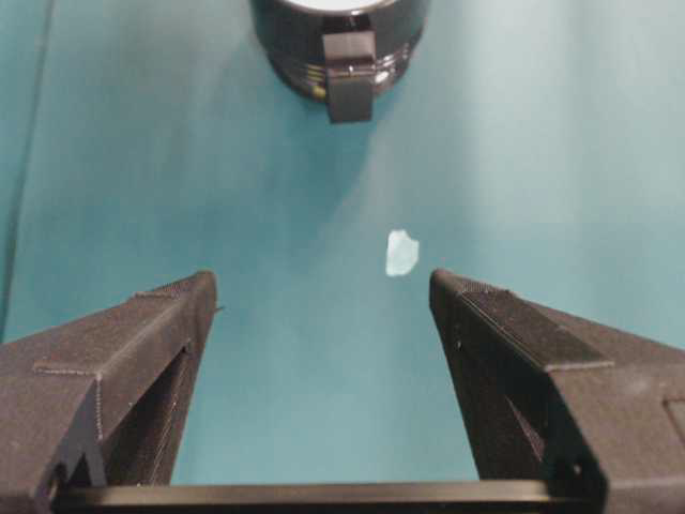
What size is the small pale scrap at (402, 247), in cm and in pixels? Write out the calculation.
Physical span ≈ 1.8 cm
Edge pixels: (401, 275), (404, 230)
Span in pixels = √((404 − 401)² + (275 − 230)²) = 45 px
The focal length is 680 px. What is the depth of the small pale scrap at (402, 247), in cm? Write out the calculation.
Depth = focal length × physical span ÷ span in pixels = 680 × 1.8 ÷ 45 = 27.2 cm
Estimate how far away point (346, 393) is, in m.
0.252
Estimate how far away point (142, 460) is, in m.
0.122
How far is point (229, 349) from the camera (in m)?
0.258
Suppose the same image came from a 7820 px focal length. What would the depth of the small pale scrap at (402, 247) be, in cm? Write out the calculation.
Depth = focal length × physical span ÷ span in pixels = 7820 × 1.8 ÷ 45 = 312.8 cm
